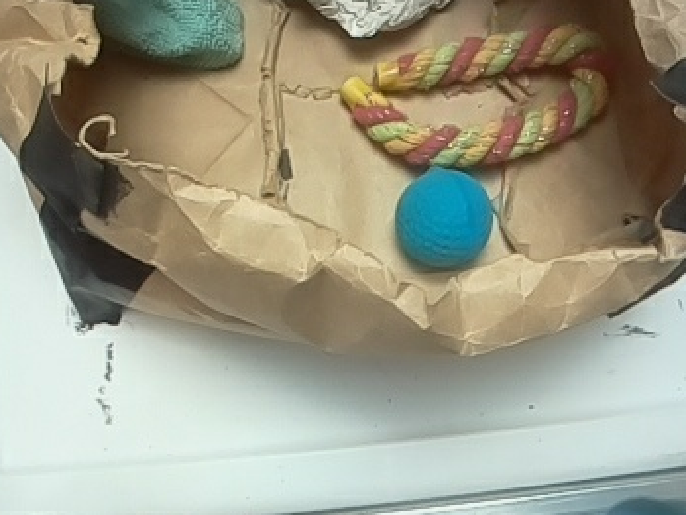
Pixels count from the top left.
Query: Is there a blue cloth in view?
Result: yes
